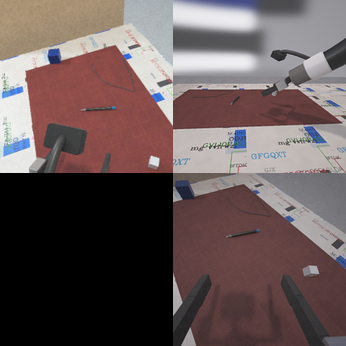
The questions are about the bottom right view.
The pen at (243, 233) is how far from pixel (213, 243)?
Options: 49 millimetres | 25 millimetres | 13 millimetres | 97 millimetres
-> 97 millimetres
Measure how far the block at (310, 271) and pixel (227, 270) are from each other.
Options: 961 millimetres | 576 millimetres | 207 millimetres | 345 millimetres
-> 207 millimetres
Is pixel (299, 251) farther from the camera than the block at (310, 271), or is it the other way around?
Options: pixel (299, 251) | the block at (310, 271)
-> pixel (299, 251)
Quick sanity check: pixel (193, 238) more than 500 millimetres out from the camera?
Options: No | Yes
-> No
